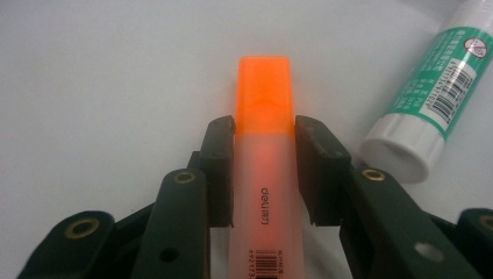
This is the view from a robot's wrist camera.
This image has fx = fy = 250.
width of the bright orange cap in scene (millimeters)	21
